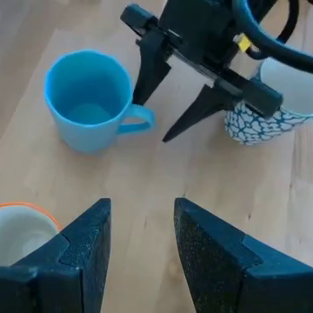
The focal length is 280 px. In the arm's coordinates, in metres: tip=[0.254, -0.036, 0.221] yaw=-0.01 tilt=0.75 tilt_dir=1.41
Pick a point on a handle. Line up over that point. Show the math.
Handle: pixel (137, 113)
Going straight down, the gripper lands at: (97, 252)
Gap right in the picture: about 0.035 m
Gap up in the picture: about 0.136 m
Picture right, in the arm's axes = (cos(yaw), sin(yaw)) = (cos(-0.01), sin(-0.01)) = (1.000, -0.010)
Picture up, in the arm's axes = (-sin(yaw), cos(yaw)) = (0.010, 1.000)
Move = gap right * picture right + gap up * picture up = 0.035 * (1.000, -0.010) + 0.136 * (0.010, 1.000) = (0.036, 0.136) m
Target = tip + move = (0.254, -0.036) + (0.036, 0.136) = (0.290, 0.100) m
Length of the move = sqrt(0.036^2 + 0.136^2) = 0.141 m
Lined up already (within 0.02 m)? 0.141 >= 0.02, so no
